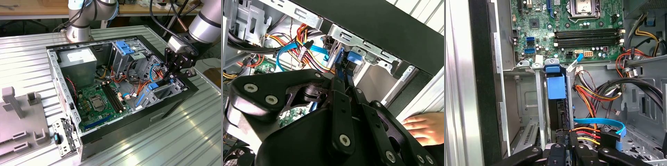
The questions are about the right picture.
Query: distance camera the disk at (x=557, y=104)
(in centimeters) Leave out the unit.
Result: 17.1
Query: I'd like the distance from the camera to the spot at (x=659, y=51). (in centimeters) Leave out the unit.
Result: 32.3
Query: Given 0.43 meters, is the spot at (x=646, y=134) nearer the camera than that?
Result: Yes.
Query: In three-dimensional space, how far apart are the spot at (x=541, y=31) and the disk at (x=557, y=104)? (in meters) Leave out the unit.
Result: 0.194
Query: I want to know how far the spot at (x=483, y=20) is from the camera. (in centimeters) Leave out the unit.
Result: 14.3
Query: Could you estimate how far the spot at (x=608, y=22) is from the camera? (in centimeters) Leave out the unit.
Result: 30.9
